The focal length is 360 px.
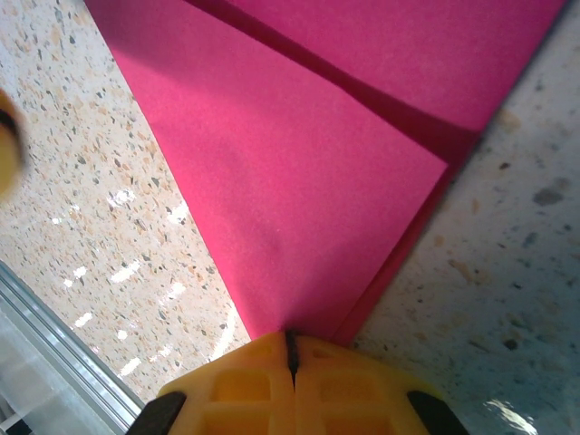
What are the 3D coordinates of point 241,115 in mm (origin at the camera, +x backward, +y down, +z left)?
(-68, -20, 10)

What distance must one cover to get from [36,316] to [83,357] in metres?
0.05

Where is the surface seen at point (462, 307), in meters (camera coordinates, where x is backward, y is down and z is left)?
(-0.062, 0.015, -0.030)

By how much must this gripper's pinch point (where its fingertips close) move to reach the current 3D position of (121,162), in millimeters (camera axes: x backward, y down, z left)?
(-9, -52, 50)

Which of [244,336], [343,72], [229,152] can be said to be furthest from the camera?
[244,336]

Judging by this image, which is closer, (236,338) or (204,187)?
(204,187)

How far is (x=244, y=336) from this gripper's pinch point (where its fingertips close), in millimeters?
20

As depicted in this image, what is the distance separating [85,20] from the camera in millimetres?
84

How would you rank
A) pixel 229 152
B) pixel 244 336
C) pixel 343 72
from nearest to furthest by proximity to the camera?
1. pixel 343 72
2. pixel 229 152
3. pixel 244 336

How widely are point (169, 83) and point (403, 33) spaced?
50 millimetres

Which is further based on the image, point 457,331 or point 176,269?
point 176,269

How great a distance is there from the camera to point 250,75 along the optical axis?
0.06m

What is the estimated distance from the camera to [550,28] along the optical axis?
41mm

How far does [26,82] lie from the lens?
112 millimetres

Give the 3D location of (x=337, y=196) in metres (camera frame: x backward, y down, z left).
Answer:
(-0.064, -0.004, -0.008)

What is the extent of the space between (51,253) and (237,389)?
145 mm

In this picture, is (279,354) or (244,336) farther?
(244,336)

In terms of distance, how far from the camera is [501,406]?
0.07 metres

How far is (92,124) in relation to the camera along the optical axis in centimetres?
10.2

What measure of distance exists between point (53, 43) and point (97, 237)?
6.7 cm

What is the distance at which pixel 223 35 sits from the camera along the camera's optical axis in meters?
0.06

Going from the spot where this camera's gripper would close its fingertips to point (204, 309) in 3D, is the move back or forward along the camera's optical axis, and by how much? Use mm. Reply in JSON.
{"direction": "forward", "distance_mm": 18}

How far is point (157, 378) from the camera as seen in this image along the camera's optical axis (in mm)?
162

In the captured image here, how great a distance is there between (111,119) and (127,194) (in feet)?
0.07

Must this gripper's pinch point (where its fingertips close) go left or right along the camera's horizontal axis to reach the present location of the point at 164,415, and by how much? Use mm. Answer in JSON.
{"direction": "left", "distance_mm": 22}

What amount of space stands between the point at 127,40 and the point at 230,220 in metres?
0.05

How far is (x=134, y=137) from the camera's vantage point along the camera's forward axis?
0.09 m
